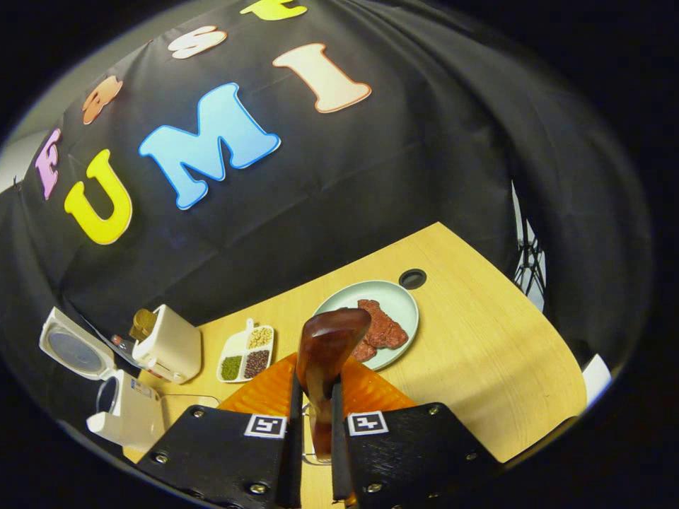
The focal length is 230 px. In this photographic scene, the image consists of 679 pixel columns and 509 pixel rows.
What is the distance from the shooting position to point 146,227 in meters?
0.49

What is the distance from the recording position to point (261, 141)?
47.5 cm

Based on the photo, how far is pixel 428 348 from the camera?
0.899 feet

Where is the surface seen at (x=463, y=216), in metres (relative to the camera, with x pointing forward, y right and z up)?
(0.540, 0.337, 0.115)

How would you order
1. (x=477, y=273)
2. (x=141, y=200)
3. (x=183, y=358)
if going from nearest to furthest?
(x=477, y=273) < (x=183, y=358) < (x=141, y=200)

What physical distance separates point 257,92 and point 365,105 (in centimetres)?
27.9

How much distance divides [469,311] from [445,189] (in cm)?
37.2

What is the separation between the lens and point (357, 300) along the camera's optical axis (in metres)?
0.40

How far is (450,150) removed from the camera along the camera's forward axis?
0.46 meters

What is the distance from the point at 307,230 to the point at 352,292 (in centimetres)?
25.6

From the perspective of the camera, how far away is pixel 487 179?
46.9cm

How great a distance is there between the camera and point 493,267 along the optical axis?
1.054 feet

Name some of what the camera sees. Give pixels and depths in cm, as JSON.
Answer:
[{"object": "chopstick holder", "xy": [170, 344], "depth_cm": 37.8}, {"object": "wooden spoon", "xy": [327, 346], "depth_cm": 8.1}, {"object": "desk", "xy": [482, 353], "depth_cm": 22.5}, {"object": "plate", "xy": [397, 297], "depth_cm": 35.8}]

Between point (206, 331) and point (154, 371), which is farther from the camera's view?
point (206, 331)

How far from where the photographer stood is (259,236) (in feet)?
1.90

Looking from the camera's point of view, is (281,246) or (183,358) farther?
(281,246)

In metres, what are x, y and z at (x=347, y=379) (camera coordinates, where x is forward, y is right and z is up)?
(0.102, 0.006, -0.074)

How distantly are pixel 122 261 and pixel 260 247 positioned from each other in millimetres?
518
